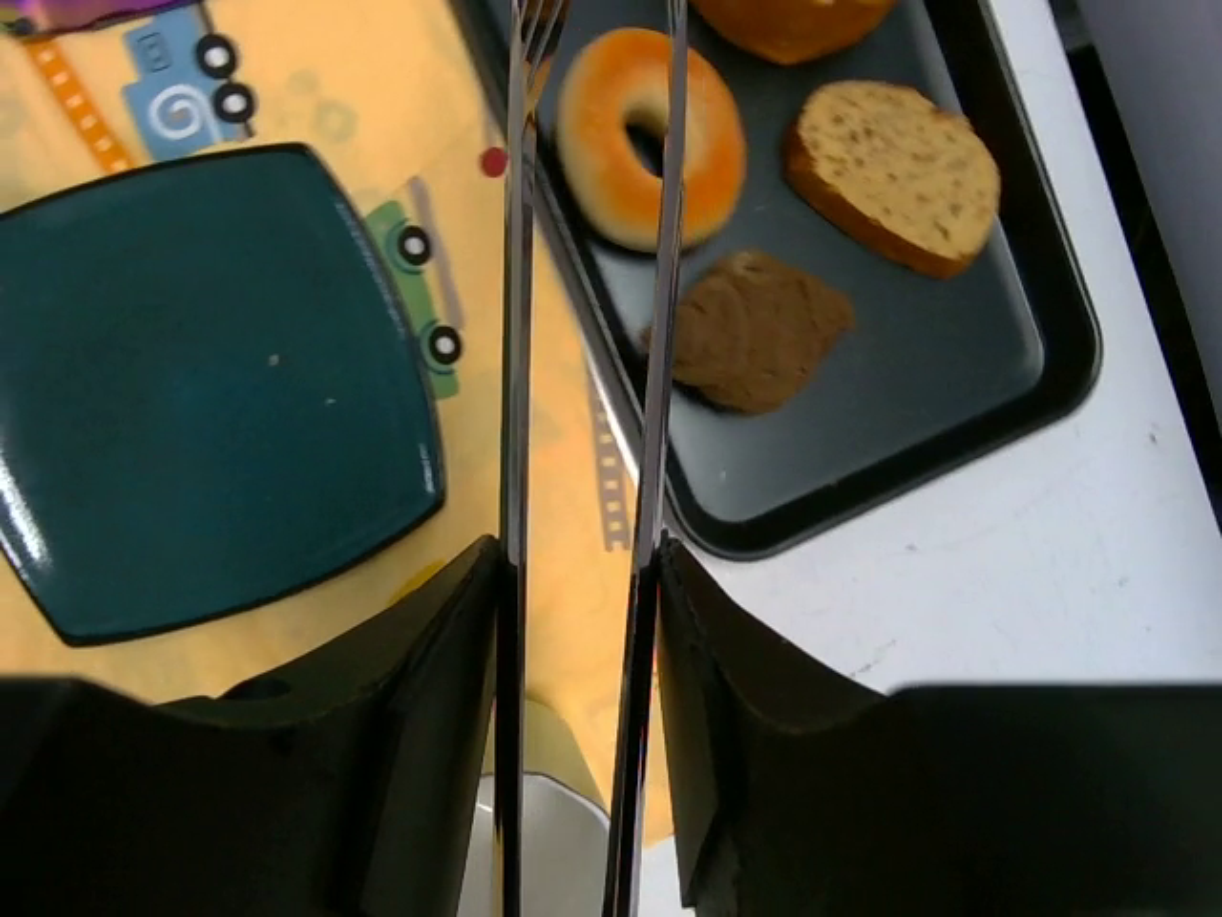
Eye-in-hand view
(1) Length of the sliced roll at pixel x=896, y=170?
Solution: approximately 11.1 centimeters
(2) For a 16 centimeters opening, is the sliced roll at pixel x=896, y=170 narrow enough? Yes or no?
Solution: yes
(3) What distance is the bread at pixel x=650, y=134 from the camera at?
Solution: approximately 33.4 centimeters
